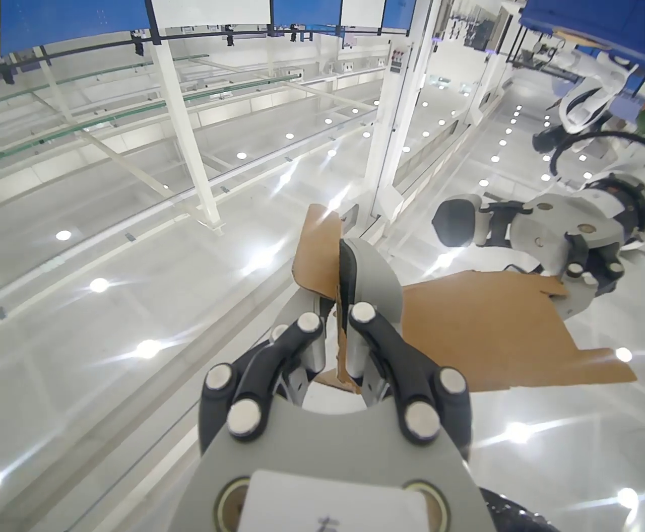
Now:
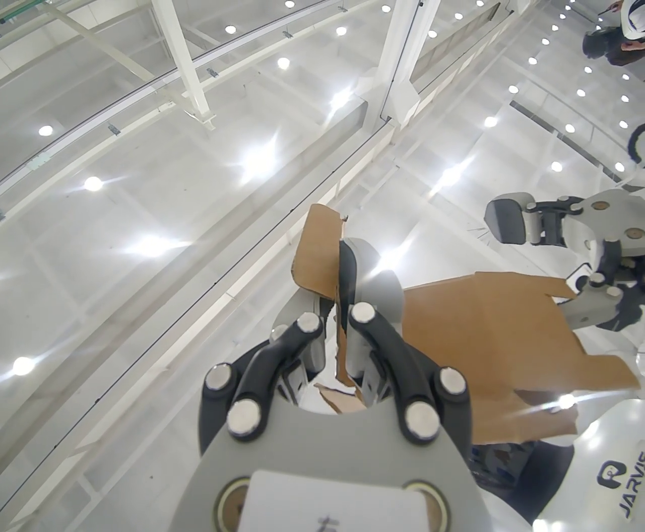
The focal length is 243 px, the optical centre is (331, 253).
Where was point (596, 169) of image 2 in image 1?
hidden
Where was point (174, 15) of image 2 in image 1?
[194, 148]
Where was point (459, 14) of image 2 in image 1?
[426, 132]
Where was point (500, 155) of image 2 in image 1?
hidden
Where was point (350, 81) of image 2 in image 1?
[342, 189]
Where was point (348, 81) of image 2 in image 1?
[340, 189]
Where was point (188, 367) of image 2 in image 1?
[175, 495]
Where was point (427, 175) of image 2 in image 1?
[421, 261]
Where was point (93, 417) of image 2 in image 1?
out of view
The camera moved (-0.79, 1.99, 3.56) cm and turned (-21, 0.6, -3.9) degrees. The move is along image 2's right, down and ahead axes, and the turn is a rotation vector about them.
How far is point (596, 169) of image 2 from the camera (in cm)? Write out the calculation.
Match in image 1: hidden, so can't triangulate
Depth ≈ 423.6 cm
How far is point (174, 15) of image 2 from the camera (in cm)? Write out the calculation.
Match in image 1: (194, 148)
Lens distortion: too large to triangulate
Depth ≈ 233.4 cm
